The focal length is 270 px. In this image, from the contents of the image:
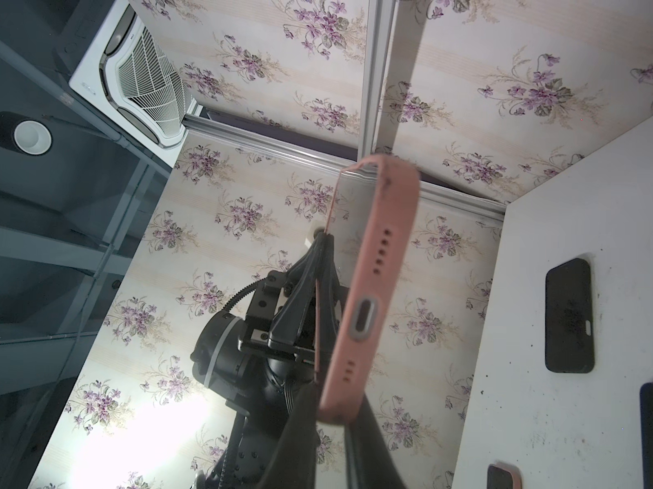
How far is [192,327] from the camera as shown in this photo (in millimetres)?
741

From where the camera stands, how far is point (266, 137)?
0.803 m

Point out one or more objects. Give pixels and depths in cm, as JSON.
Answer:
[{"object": "raised phone case", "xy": [373, 276], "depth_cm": 6.4}]

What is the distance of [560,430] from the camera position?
1.188 ft

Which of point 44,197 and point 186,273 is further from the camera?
point 44,197

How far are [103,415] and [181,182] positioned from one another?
60.6 cm

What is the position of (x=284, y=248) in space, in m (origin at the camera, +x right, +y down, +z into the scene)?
(-0.117, 0.011, 0.773)

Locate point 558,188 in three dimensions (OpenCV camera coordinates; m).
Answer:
(0.432, -0.098, 0.506)

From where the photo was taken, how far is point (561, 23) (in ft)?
1.119

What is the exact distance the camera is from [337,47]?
519 mm

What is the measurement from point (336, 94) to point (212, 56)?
0.316 m

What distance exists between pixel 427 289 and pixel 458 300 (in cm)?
8.3

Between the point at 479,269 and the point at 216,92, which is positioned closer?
the point at 479,269

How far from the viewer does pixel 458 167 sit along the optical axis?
0.683m

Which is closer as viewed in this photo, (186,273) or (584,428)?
(584,428)

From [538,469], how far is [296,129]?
0.843 meters

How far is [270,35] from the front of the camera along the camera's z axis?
54.8cm

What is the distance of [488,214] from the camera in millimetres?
727
